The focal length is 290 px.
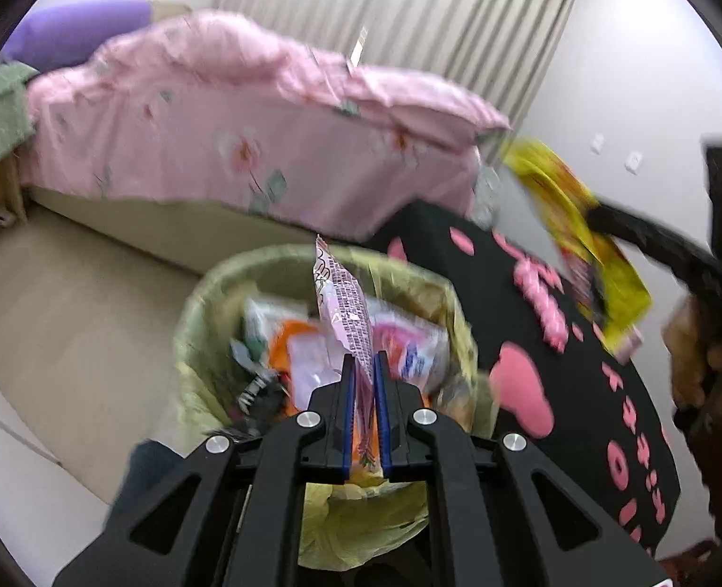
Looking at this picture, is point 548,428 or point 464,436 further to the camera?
point 548,428

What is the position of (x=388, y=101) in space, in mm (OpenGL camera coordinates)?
(49, 343, -437)

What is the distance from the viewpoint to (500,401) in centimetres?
18.3

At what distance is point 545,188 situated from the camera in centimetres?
11.7

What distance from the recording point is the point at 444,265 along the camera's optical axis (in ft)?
1.022

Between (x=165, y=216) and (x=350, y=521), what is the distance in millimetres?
803

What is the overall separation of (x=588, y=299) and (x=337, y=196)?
1.727ft

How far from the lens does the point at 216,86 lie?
429mm

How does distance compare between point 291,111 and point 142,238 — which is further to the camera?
point 142,238

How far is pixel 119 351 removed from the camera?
55.4 centimetres

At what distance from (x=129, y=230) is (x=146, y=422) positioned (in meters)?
0.587

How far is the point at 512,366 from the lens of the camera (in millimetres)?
217

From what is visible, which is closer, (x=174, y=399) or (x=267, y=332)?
(x=267, y=332)

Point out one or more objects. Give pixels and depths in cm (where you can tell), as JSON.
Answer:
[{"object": "pink squishy strip", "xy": [539, 303], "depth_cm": 30.8}, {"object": "table", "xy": [600, 417]}, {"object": "pink snack wrapper", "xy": [344, 308], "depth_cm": 13.3}, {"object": "trash bin", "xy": [208, 294], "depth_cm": 19.3}]

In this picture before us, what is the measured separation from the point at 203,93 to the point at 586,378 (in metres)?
0.823

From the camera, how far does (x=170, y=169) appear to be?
1.809 ft

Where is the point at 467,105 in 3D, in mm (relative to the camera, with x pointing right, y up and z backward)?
(193, 340, -420)

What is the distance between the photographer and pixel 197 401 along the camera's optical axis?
135 millimetres
